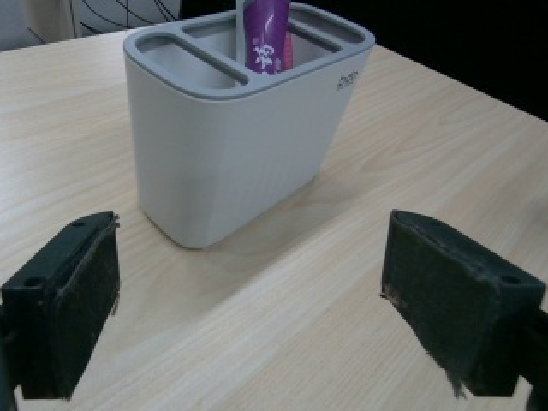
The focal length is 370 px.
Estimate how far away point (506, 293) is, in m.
0.064
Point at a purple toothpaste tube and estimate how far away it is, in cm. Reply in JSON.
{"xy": [259, 55], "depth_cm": 21.6}
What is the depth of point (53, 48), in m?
0.411
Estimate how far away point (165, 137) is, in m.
0.190
